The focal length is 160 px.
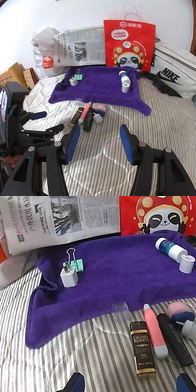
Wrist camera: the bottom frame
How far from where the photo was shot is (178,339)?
0.576ft

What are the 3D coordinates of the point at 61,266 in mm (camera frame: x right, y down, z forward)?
(-84, -64, 357)

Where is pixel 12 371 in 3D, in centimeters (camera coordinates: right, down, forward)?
(-13.2, 10.3, 19.5)

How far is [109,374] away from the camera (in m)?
0.17

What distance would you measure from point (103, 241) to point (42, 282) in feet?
0.58

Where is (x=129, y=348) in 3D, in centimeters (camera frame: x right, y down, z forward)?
(3.9, 6.9, 19.3)

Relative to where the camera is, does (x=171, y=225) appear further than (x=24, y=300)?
Yes

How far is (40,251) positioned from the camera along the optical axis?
15.85 inches

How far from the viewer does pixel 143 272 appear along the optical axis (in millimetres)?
306

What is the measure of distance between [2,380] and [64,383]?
4.32 inches

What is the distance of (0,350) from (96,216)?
0.34 meters

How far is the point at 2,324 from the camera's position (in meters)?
0.27

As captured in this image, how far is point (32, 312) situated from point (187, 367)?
8.90 inches

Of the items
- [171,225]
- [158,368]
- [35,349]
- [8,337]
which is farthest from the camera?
[171,225]

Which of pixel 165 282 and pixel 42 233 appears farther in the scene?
pixel 42 233

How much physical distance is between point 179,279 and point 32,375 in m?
0.30

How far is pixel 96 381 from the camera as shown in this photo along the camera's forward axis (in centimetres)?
16.8

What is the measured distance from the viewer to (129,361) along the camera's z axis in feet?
0.59

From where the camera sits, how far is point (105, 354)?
194 mm

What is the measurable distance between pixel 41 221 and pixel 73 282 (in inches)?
6.64

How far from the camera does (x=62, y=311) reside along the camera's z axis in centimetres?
22.2

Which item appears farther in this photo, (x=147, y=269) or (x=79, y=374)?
(x=147, y=269)

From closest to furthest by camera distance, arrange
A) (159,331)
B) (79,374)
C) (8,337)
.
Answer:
(79,374), (159,331), (8,337)
